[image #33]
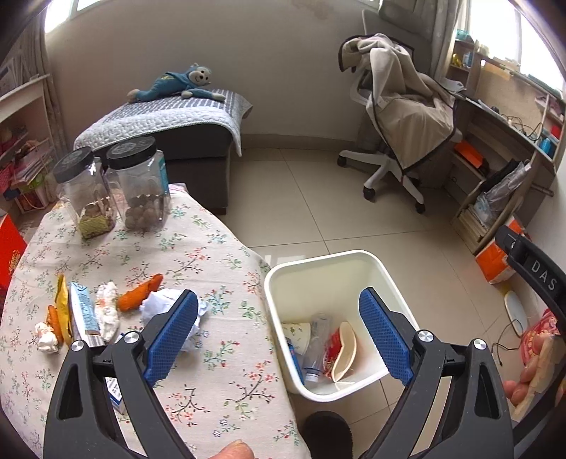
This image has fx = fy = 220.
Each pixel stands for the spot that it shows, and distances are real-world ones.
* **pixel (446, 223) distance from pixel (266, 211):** 40 inches
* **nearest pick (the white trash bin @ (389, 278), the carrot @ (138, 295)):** the carrot
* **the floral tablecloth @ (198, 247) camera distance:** 14 inches
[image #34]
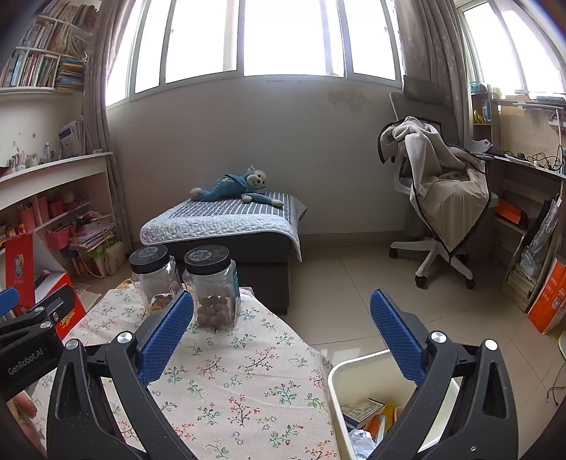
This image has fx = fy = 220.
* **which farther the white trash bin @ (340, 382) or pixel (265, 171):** pixel (265, 171)
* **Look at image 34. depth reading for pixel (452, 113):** 37 inches
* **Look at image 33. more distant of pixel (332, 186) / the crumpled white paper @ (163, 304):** pixel (332, 186)
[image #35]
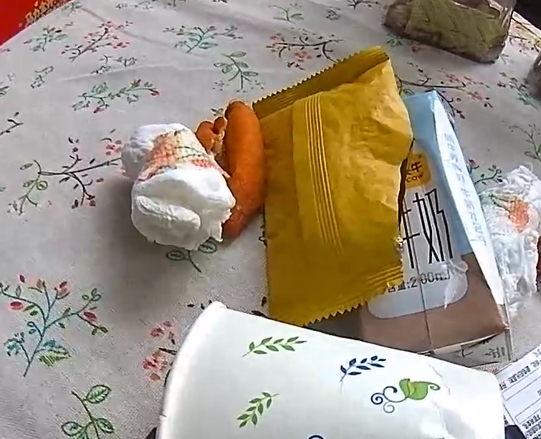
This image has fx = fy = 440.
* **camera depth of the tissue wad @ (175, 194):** 6 inches
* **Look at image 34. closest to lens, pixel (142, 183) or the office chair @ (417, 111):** the office chair @ (417, 111)
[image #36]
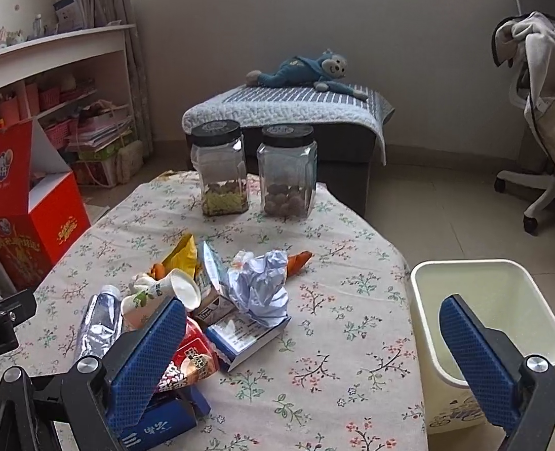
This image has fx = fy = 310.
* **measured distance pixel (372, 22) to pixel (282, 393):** 52 inches
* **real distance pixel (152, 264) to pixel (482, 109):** 57 inches
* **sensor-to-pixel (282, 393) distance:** 12 inches
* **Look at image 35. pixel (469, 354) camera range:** 5 inches
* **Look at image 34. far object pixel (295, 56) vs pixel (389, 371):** pixel (295, 56)
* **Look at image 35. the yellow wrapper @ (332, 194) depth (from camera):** 6 inches
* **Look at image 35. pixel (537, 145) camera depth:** 10 inches
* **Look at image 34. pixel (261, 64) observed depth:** 40 inches
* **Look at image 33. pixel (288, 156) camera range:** 47 inches
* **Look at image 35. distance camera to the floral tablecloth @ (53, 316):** 6 inches
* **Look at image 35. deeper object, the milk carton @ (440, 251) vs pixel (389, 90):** pixel (389, 90)
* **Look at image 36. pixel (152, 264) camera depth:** 18 inches
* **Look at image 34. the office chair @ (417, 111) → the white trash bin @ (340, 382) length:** 54 inches
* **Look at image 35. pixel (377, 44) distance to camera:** 12 inches
